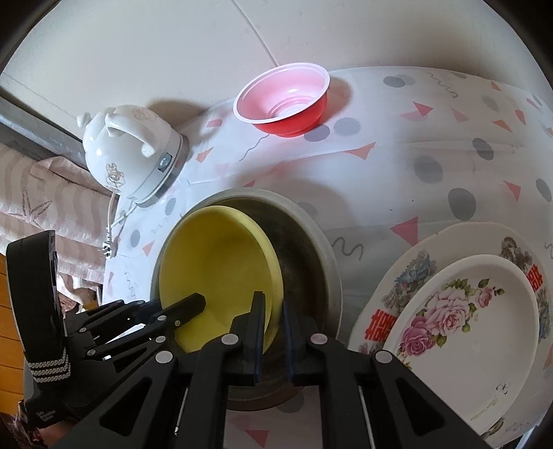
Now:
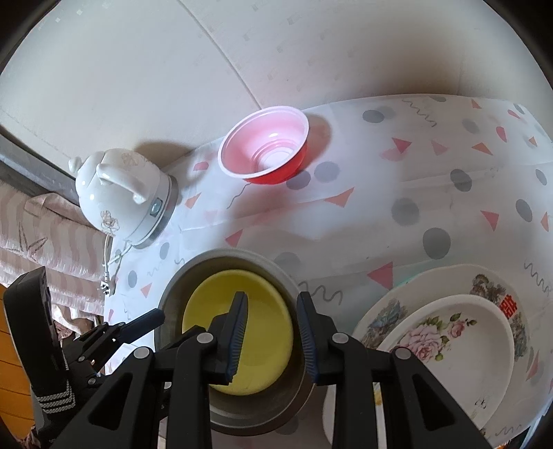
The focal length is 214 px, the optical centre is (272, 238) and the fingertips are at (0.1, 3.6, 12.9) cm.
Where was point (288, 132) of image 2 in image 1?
[307, 88]
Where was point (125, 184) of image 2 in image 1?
[135, 133]
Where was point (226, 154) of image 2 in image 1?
[242, 104]
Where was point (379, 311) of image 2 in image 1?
[408, 263]
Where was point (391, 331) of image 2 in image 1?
[419, 289]
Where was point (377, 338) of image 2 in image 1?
[404, 296]
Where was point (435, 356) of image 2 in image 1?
[462, 327]
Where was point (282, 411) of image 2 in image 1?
[283, 385]
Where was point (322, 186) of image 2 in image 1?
[342, 140]
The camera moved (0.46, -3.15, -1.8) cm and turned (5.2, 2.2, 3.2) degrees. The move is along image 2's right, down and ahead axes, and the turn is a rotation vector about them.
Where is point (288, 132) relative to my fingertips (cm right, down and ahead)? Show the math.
Same point in image 1: (307, 88)
Lens distortion: too large to triangulate
Depth ≈ 25.4 cm
Right of the camera ≈ 2.1 cm
Down from the camera ≈ -13.9 cm
From the fingertips = (right, down, depth) - fingertips = (2.1, -13.9, 25.4) - (0.1, 3.6, 12.9) = (2.0, -17.5, 12.5) cm
Between the fingers? no
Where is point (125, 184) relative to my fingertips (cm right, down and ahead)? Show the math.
Same point in image 1: (135, 133)
Lens distortion: too large to triangulate
Depth ≈ 21.1 cm
Right of the camera ≈ -17.9 cm
Down from the camera ≈ -6.6 cm
From the fingertips = (right, down, depth) - fingertips = (-17.9, -6.6, 21.1) - (0.1, 3.6, 12.9) = (-18.0, -10.2, 8.2) cm
Between the fingers? no
